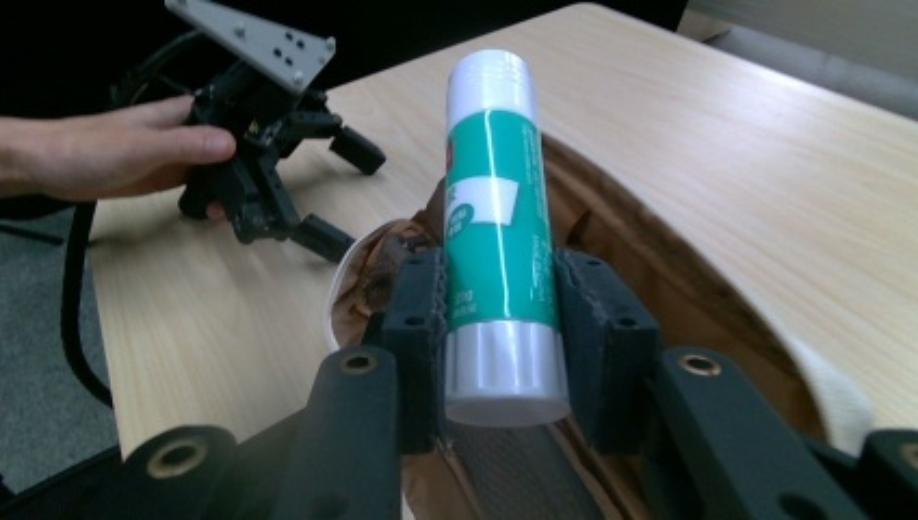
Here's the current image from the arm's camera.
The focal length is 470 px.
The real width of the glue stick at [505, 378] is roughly 2.3 cm.
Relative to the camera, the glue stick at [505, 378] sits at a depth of 8.1 cm.
